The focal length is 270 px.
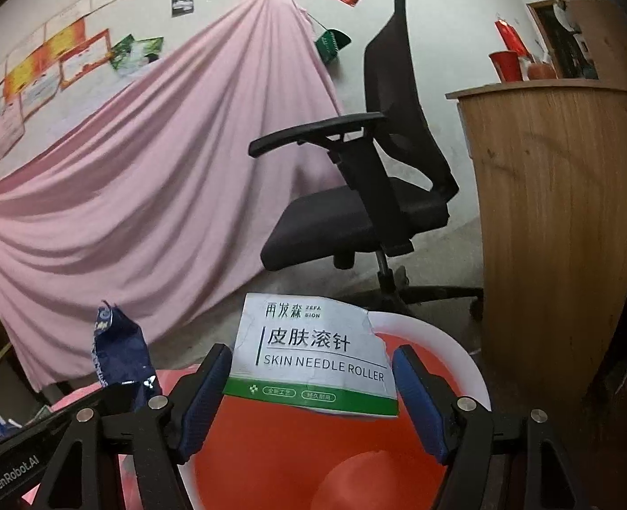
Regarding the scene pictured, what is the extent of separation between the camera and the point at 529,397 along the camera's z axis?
1.622ft

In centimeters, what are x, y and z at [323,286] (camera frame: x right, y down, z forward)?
(4.6, 14.2, 124.0)

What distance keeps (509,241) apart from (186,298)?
41.50 inches

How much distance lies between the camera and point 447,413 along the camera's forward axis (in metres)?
0.064

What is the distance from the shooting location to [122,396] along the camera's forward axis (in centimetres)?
10.9

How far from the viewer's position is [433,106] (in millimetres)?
1221

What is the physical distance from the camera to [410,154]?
66.7 centimetres

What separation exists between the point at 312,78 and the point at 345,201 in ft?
2.080

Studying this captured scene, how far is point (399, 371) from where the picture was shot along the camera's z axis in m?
0.100

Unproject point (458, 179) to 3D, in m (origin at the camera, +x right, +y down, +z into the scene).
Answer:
(0.828, -0.447, 1.370)

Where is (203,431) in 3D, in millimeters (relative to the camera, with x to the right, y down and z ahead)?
(-36, 56, 69)

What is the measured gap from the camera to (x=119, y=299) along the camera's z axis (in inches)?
33.88

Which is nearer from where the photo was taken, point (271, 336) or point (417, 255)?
point (271, 336)

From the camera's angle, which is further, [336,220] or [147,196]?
[147,196]

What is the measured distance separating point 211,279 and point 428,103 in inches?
53.71

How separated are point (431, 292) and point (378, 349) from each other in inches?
30.81

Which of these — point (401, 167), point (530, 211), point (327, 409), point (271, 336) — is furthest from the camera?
point (401, 167)

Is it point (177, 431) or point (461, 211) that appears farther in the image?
point (461, 211)

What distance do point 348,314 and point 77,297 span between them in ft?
3.871

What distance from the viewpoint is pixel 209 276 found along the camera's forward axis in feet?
3.207

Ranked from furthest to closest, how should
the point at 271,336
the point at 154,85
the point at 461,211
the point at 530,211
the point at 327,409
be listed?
the point at 461,211 → the point at 154,85 → the point at 530,211 → the point at 271,336 → the point at 327,409

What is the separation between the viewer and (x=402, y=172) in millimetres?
1228

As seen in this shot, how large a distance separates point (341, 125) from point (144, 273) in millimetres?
895
